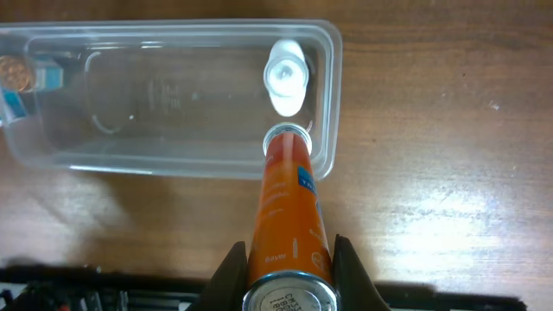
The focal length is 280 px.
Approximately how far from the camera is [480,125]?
1.035 feet

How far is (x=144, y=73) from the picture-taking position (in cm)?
34.3

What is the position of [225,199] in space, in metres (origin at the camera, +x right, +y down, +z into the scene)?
(-0.066, 0.062, 0.380)

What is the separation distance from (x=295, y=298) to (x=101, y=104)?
38.2cm

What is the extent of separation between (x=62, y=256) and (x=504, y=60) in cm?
65.4

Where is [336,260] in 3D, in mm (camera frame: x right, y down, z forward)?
(17, 29, 76)

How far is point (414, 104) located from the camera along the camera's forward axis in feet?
1.04

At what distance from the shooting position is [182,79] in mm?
339

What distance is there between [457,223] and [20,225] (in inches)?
24.97

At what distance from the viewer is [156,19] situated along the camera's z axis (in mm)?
325

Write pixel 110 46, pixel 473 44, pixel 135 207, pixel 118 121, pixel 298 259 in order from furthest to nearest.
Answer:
pixel 135 207
pixel 118 121
pixel 110 46
pixel 473 44
pixel 298 259

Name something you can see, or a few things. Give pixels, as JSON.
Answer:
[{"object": "orange tube", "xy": [285, 199]}]

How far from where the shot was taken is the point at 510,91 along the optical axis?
0.30 m

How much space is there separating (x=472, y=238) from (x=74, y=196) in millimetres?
549

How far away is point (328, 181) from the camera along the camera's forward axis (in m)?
0.35

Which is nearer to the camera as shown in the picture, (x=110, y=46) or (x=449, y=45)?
(x=449, y=45)

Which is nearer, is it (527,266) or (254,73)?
(254,73)

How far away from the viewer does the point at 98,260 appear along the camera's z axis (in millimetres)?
436
